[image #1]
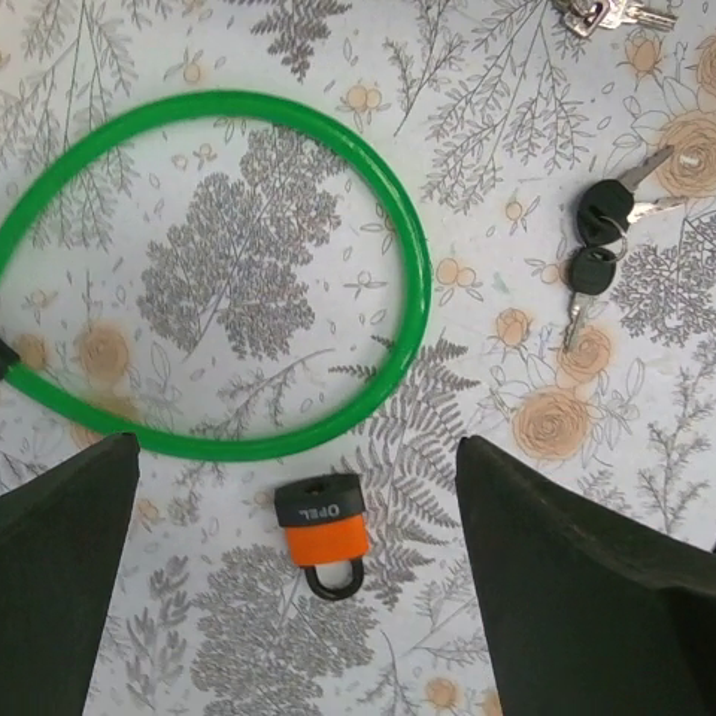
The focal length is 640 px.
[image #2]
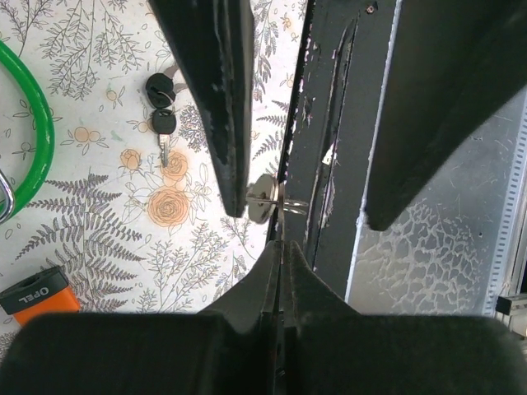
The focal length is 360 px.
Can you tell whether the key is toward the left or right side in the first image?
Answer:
right
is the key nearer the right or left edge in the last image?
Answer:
left
